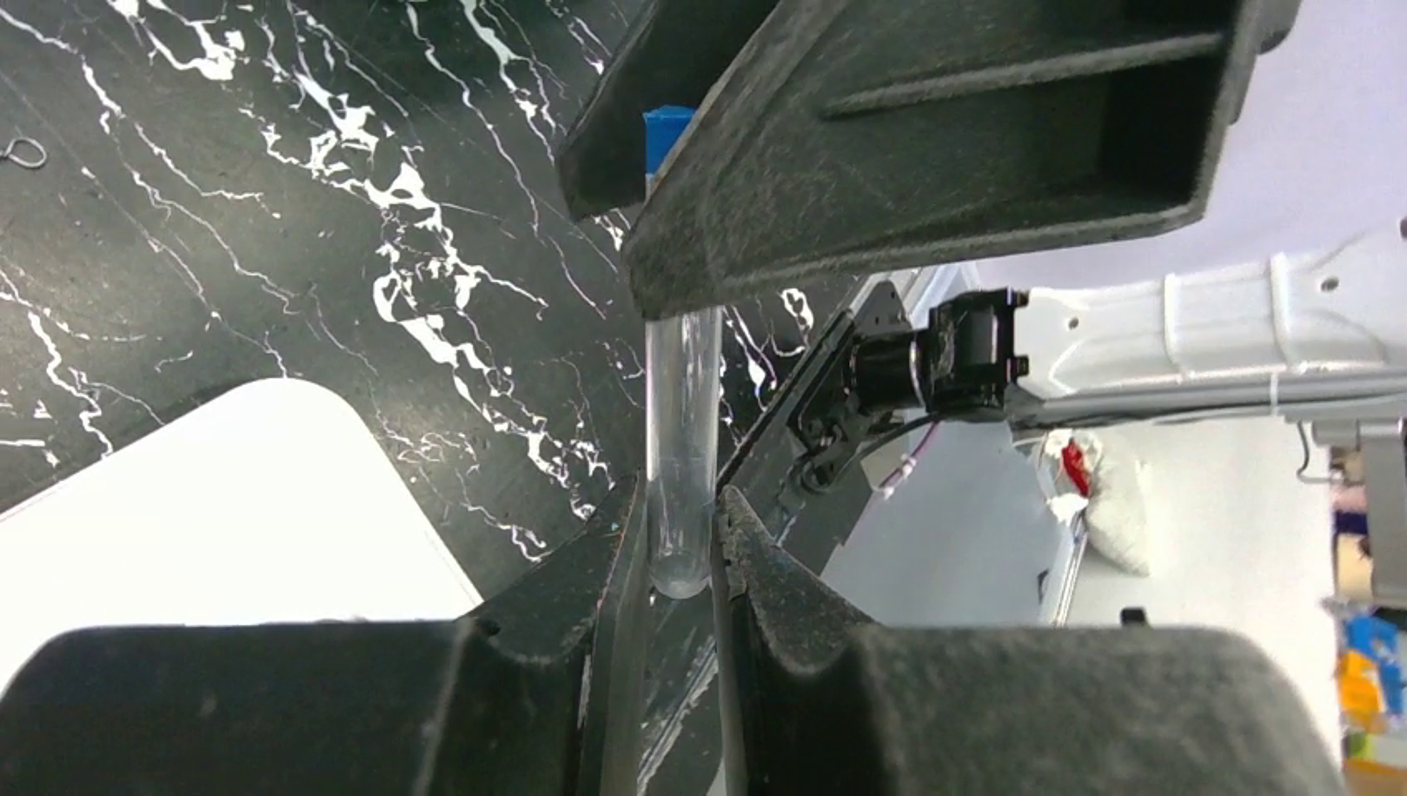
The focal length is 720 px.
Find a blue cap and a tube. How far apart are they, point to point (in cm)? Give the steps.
Blue cap: pixel (661, 125), depth: about 12.6 cm
Tube: pixel (681, 339), depth: about 11.2 cm
Gap across the image: about 3.9 cm
Depth gap = 12.6 - 11.2 = 1.4 cm
Distance = sqrt(gap across the image^2 + depth gap^2) = sqrt(3.9^2 + 1.4^2) = 4.1 cm
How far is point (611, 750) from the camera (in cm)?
6.9
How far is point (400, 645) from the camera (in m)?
0.033
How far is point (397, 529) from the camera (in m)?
0.304
